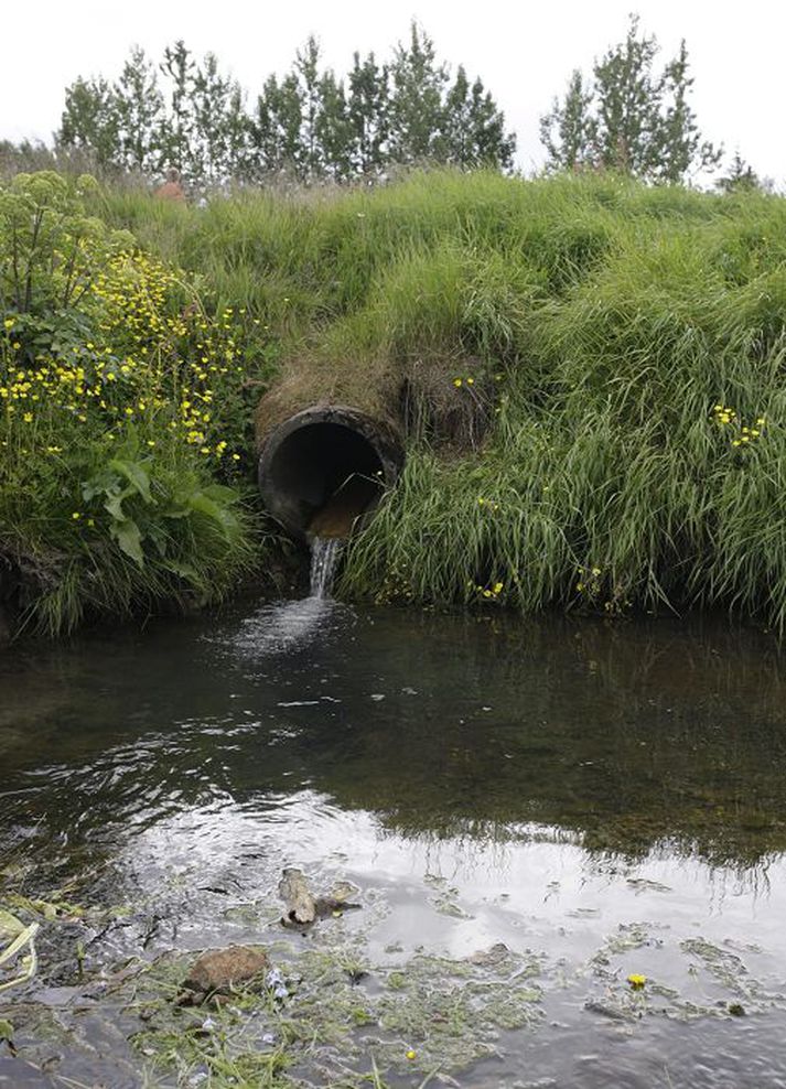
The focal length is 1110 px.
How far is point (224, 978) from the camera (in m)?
2.770
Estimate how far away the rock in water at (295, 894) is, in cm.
324.6
